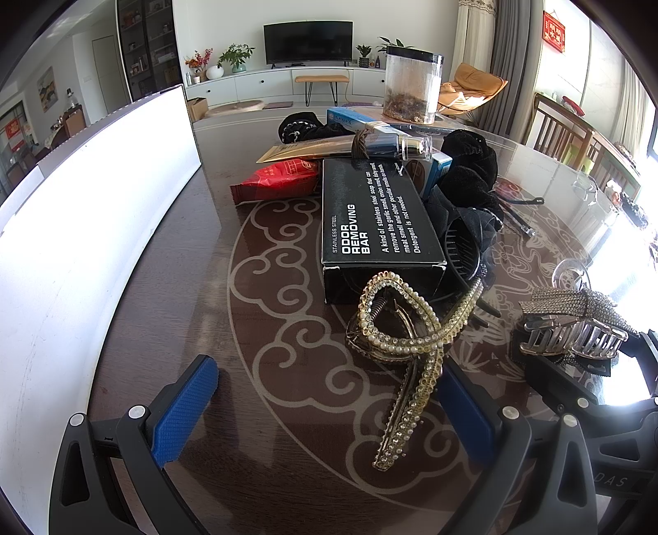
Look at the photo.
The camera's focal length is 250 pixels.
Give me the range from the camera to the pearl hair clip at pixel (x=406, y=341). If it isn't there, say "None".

The pearl hair clip at pixel (x=406, y=341) sits about 9.4cm away.

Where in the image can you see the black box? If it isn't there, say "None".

(x=378, y=222)

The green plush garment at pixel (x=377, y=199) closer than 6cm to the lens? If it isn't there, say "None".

None

